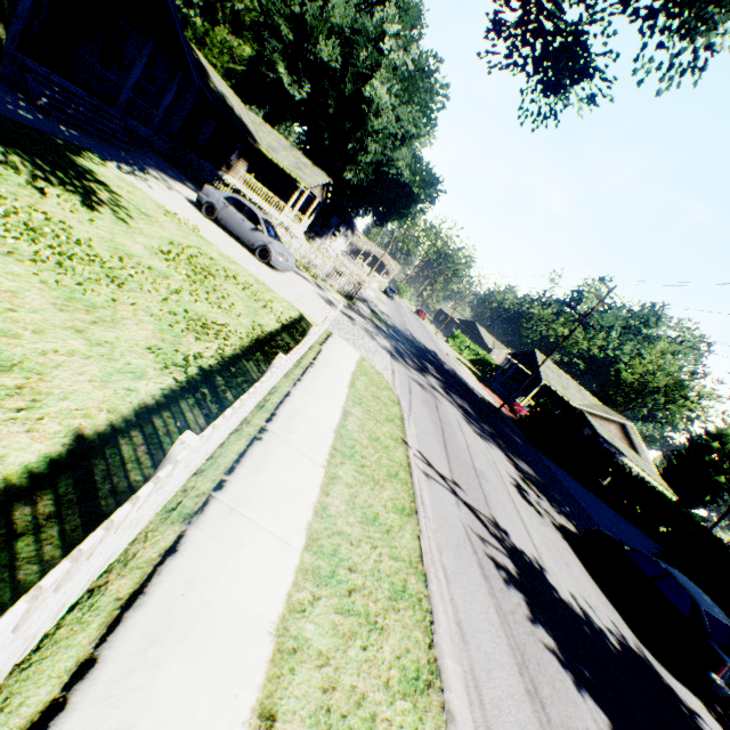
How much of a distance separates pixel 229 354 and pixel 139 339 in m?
1.73

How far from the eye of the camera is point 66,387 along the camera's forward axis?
393 cm

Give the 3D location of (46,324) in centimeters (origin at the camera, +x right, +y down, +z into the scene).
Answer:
(-391, -50, 448)

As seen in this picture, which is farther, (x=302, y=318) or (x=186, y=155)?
(x=186, y=155)

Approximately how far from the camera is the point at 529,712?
451cm

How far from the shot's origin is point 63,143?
36.4ft

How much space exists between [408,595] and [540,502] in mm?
11014

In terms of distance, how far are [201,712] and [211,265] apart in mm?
10490

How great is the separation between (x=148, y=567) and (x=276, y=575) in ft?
3.94

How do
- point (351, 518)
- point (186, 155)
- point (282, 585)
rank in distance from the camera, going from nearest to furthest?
point (282, 585) < point (351, 518) < point (186, 155)

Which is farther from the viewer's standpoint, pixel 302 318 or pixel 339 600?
pixel 302 318

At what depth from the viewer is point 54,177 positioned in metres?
8.45

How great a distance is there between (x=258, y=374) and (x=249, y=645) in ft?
15.7

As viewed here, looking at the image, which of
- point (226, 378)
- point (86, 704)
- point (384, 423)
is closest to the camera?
point (86, 704)

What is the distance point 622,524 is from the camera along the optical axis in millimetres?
23469

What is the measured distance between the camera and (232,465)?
4449mm

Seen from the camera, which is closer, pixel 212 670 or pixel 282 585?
pixel 212 670

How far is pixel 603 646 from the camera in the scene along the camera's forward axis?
734cm

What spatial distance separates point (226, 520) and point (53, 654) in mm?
1644

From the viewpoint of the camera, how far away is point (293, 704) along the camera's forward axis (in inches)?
110

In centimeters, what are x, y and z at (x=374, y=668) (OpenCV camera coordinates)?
(9, 290, 348)

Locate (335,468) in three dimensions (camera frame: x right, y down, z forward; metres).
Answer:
(-0.48, 1.69, 5.96)

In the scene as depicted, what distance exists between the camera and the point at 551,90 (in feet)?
50.5
